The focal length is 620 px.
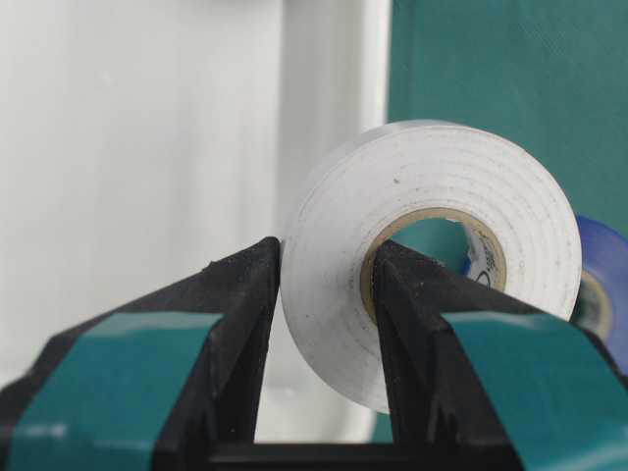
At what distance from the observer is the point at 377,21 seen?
21.1 centimetres

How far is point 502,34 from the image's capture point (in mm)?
252

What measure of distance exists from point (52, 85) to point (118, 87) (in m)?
0.027

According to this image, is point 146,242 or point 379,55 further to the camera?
point 146,242

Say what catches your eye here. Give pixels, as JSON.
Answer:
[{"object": "white roll", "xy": [432, 255]}]

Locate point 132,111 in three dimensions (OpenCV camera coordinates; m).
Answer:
(-0.068, -0.048, 0.249)

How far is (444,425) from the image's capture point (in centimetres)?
7.6

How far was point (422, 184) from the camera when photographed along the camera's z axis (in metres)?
0.135

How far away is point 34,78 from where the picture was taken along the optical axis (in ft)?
0.822

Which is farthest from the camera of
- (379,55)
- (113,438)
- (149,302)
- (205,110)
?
(205,110)

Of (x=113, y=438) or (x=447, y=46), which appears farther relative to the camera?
(x=447, y=46)

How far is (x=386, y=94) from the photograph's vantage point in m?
0.252

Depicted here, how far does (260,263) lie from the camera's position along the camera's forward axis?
127 millimetres

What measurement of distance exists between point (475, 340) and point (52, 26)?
0.757ft

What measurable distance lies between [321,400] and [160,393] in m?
0.174

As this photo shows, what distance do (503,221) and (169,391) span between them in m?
0.090

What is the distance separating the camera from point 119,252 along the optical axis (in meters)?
0.251

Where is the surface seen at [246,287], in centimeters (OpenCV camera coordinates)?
(-1.0, 1.0, 11.2)
